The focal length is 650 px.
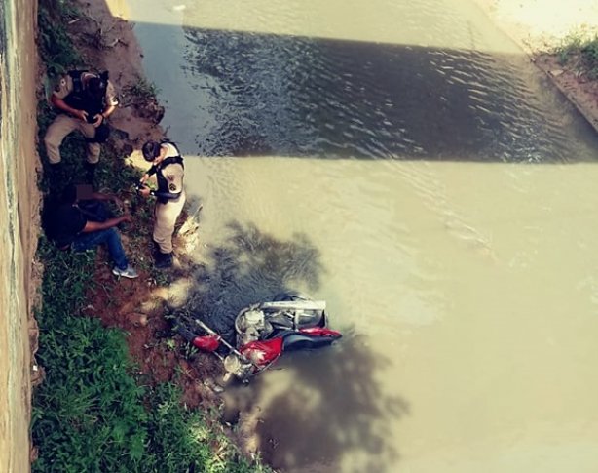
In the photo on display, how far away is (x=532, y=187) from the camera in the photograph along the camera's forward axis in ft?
36.3

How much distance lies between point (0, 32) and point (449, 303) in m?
6.61

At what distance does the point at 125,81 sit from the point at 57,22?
133 cm

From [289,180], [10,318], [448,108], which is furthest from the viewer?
[448,108]

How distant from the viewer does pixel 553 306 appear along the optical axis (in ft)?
31.0

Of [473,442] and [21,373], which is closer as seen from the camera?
[21,373]

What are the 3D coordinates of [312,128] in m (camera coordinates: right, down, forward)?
(0.23, -1.87, 11.23)

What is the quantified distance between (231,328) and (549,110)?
8.13m

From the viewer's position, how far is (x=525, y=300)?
371 inches

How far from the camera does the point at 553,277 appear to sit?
9.80 meters

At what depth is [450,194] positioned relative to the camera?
1062 cm

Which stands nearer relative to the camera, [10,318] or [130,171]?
[10,318]

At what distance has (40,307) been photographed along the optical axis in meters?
6.61

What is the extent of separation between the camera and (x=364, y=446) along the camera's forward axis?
303 inches

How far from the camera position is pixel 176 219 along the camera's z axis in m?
8.59

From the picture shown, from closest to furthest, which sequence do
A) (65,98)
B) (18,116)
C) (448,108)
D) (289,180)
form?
1. (18,116)
2. (65,98)
3. (289,180)
4. (448,108)

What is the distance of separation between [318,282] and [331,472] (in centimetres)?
256

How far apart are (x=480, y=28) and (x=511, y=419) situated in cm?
925

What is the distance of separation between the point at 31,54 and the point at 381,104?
6.44m

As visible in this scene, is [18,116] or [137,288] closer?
[18,116]

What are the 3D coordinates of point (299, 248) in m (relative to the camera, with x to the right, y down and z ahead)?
(0.01, 0.17, 9.30)

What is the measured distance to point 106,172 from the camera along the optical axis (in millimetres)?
8367

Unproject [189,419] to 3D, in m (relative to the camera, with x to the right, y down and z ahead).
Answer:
(-1.17, 1.96, 6.96)
